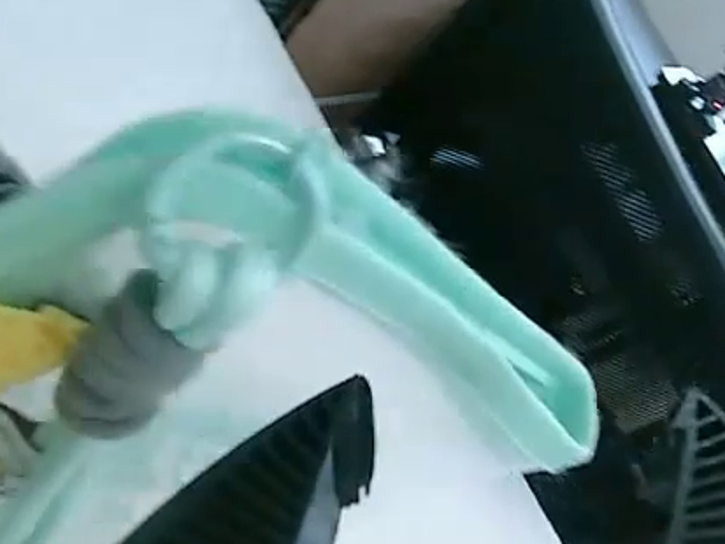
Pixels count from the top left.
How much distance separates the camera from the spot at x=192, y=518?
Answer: 0.10 m from the camera.
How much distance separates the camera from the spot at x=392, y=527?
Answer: 0.42 m from the camera.
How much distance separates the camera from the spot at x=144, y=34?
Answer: 0.49 m from the camera.
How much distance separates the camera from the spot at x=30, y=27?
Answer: 0.43 m from the camera.
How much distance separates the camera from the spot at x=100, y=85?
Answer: 0.44 m from the camera.
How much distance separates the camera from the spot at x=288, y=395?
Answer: 0.41 m from the camera.
